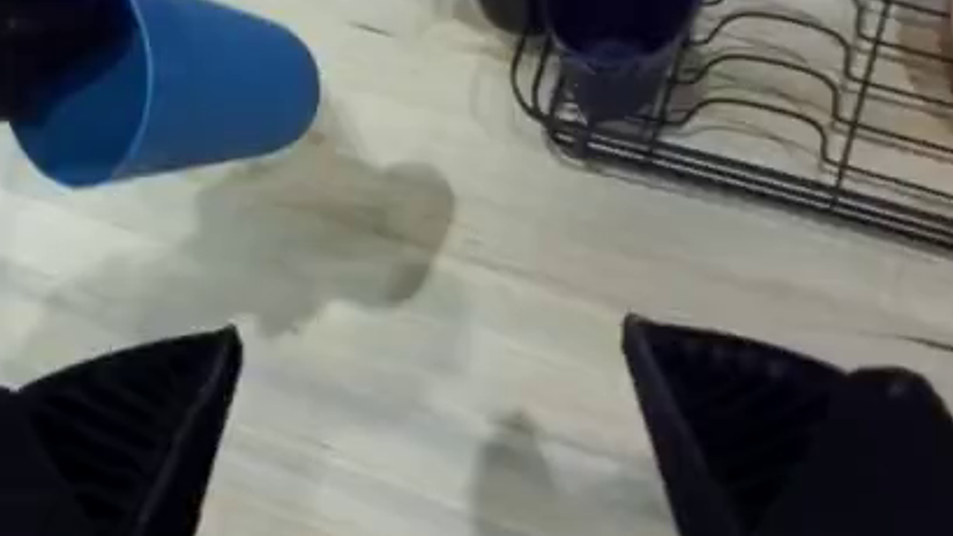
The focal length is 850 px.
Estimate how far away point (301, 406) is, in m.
0.545
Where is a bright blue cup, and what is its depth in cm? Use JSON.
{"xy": [185, 96], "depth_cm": 27.4}
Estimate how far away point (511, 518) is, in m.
0.512
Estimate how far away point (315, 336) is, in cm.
55.2
